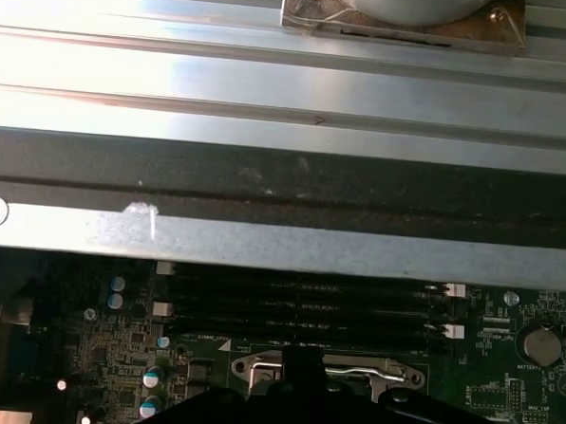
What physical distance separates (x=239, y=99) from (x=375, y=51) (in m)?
0.095

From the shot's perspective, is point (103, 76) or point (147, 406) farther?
point (103, 76)

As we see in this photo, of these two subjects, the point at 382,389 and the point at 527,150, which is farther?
the point at 527,150

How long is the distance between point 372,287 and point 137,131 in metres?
0.171

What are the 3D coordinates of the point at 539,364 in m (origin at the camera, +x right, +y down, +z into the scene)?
(0.137, 0.082, 0.200)

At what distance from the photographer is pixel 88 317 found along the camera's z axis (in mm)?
196

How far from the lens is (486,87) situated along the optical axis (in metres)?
0.250

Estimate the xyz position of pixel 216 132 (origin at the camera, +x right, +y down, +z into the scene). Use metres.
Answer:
(-0.043, -0.051, 0.240)

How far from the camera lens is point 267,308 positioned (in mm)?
200

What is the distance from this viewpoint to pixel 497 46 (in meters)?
0.248

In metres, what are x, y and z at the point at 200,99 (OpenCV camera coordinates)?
(-0.053, -0.072, 0.242)

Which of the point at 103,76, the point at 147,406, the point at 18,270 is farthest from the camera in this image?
the point at 103,76

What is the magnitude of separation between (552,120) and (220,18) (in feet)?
0.751

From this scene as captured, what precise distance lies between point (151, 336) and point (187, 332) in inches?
0.74

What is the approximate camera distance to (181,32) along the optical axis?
24.6cm

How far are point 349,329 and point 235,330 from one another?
0.061 m

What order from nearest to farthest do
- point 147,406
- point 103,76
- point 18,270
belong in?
point 18,270 → point 147,406 → point 103,76

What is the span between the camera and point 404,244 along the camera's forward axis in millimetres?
59

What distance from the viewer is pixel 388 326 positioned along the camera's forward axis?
201 millimetres

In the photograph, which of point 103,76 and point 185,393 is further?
point 103,76

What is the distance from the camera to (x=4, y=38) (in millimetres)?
238

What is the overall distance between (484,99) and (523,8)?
65mm

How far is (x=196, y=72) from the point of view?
0.800 feet
